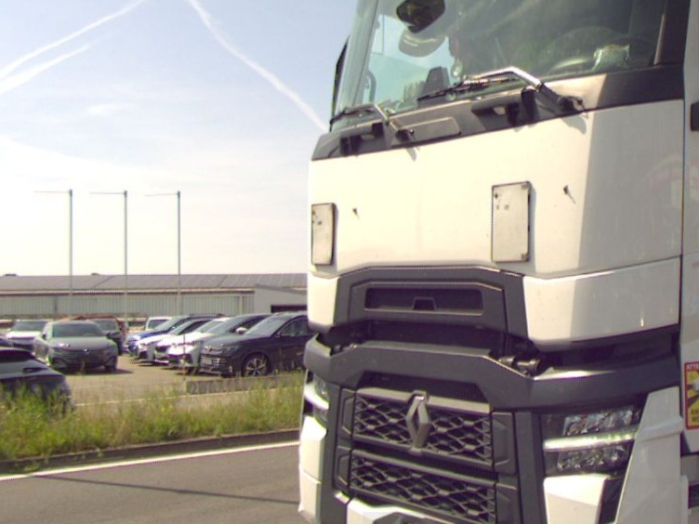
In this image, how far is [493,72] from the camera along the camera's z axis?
4070 millimetres

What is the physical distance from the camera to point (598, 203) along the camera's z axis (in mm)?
3375

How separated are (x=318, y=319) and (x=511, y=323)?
54.9 inches

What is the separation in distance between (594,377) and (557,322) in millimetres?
262

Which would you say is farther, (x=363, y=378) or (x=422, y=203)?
(x=363, y=378)

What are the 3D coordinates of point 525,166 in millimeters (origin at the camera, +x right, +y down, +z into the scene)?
(704, -362, 3615)

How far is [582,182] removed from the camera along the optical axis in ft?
11.1

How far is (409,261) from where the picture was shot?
4.17m

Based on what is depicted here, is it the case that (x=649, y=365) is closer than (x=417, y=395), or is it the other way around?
(x=649, y=365)

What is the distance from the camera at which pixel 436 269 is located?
4040 millimetres

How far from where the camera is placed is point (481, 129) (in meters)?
3.79

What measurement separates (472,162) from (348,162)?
0.94 metres

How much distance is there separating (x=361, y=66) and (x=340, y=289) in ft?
4.11

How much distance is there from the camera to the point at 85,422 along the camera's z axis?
9.03m

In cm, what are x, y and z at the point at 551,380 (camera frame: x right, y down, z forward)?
(78, 44, 345)

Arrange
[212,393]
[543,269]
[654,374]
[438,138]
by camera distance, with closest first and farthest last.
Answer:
[654,374] < [543,269] < [438,138] < [212,393]

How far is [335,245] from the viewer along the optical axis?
4665 mm

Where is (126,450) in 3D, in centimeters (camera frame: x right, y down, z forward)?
(-205, 170, 882)

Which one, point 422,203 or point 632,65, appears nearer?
point 632,65

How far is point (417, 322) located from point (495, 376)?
0.73 metres

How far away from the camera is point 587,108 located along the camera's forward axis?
3.39 meters

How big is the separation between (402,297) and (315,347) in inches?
29.6

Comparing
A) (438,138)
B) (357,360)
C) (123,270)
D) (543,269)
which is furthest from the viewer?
(123,270)
